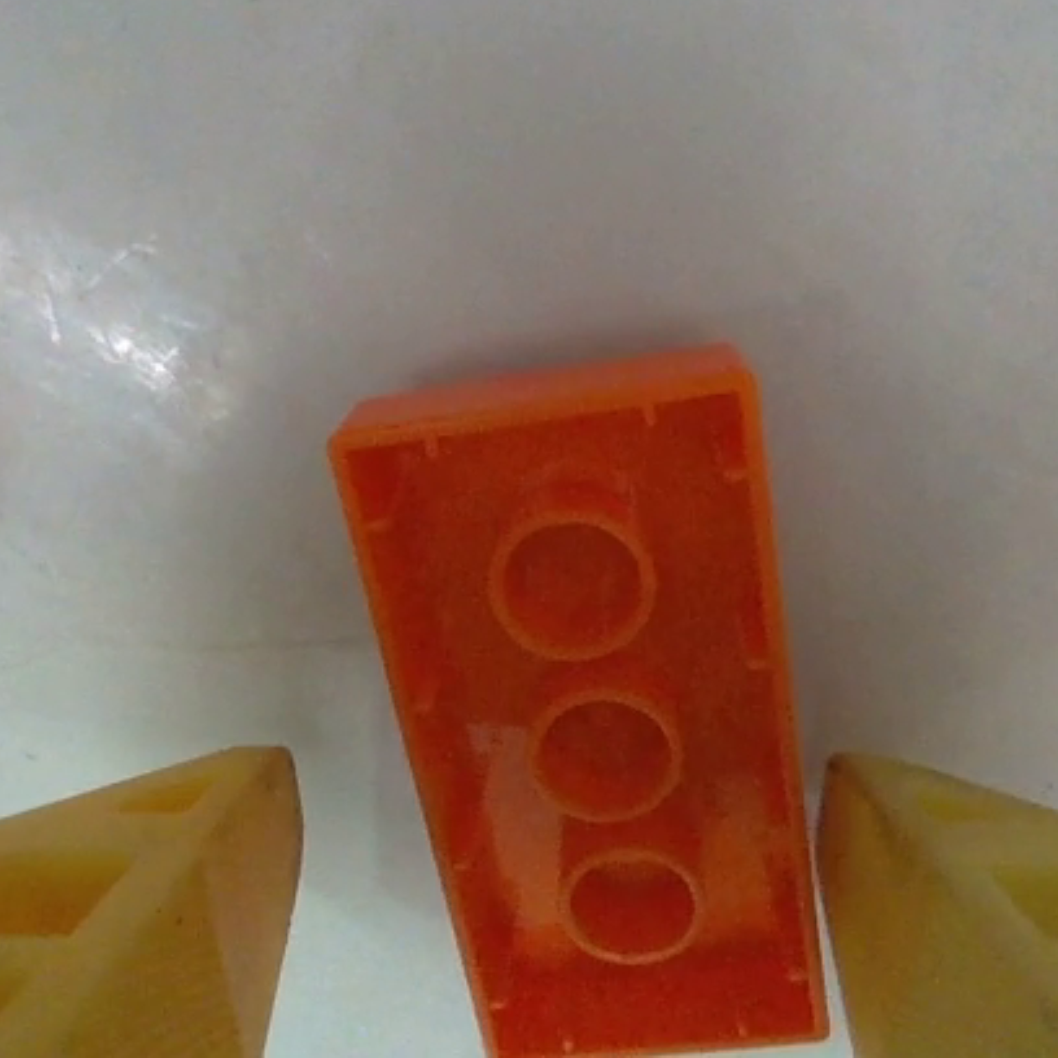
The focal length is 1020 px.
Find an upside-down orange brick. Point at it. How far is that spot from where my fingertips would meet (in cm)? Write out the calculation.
Where the fingertips would meet: pixel (564, 800), depth ~ 9.4 cm
Upside-down orange brick: pixel (582, 683), depth ~ 8.4 cm
Forward = object depth - fingertip depth = 8.4 - 9.4 = -1.0 cm
Right of the fingertips ~ 0.1 cm
Down from the fingertips ~ -1.3 cm
Straight-line distance = sqrt(forward**2 + right**2 + down**2) = sqrt((-1.0)**2 + 0.1**2 + (-1.3)**2) = 1.6 cm
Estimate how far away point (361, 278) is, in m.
0.085
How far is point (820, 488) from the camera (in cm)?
8.9
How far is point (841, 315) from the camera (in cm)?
8.4
